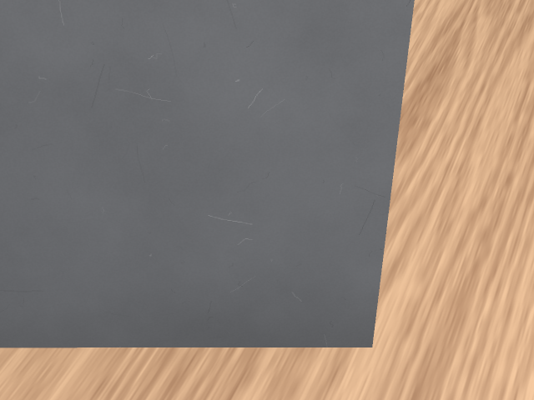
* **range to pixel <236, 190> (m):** 0.472
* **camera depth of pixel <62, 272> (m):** 0.487
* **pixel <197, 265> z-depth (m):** 0.490
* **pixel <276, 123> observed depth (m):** 0.457
